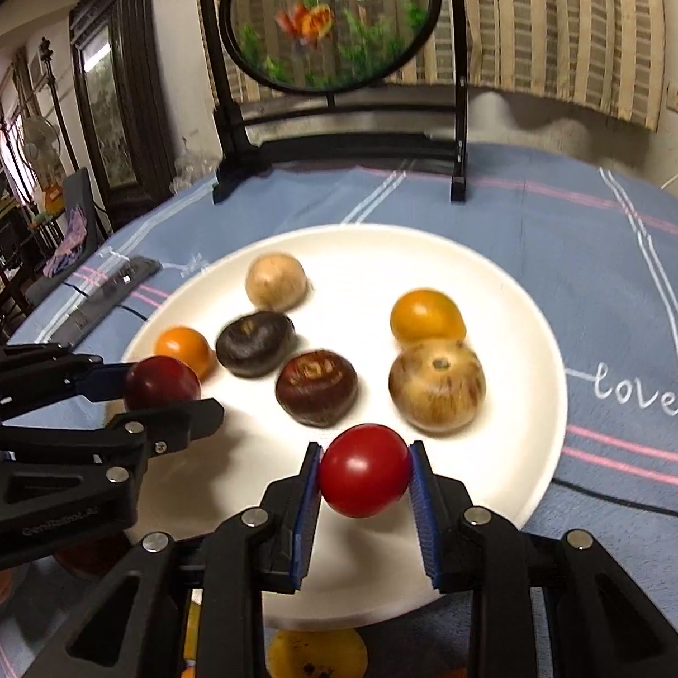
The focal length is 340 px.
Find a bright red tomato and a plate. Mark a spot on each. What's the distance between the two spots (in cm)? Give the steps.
Bright red tomato: at (364, 468), depth ≈ 10.0 cm
Plate: at (354, 578), depth ≈ 11.7 cm
Gap in the image plane ≈ 5.4 cm
Depth gap = 11.7 − 10.0 = 1.7 cm
Total distance = √(gap in the image plane² + depth gap²) = √(5.4² + 1.7²) = 5.7 cm
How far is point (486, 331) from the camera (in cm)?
19.2
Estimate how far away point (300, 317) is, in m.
0.227
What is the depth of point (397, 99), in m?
0.786
